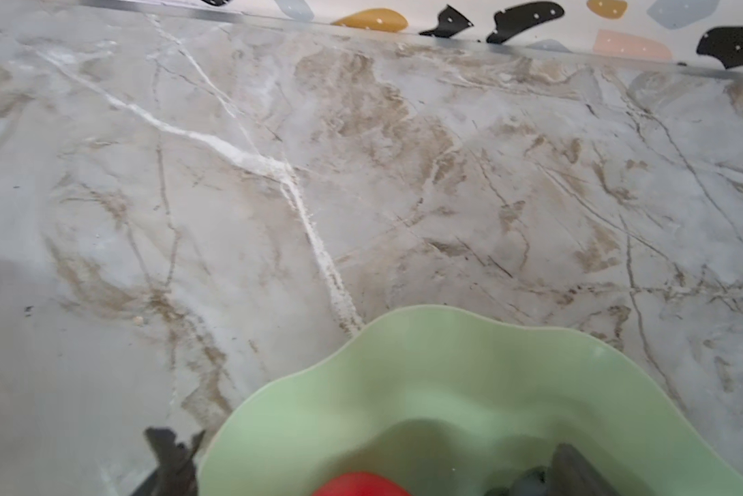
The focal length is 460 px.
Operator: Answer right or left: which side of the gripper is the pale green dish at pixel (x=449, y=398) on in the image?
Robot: right
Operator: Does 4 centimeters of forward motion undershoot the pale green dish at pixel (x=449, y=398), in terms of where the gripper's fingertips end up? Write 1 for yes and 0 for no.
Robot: 1
